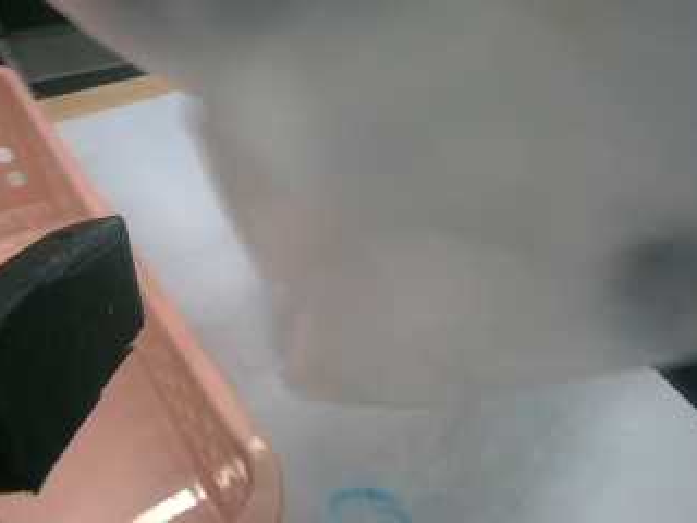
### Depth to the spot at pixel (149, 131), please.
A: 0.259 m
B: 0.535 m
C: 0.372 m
C

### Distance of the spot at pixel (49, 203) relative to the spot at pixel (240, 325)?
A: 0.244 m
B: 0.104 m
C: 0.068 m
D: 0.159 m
D

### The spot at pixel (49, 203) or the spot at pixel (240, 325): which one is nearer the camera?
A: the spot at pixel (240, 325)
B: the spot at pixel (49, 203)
A

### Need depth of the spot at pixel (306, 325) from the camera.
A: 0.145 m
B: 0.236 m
B

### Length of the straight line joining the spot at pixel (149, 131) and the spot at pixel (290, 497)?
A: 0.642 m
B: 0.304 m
B

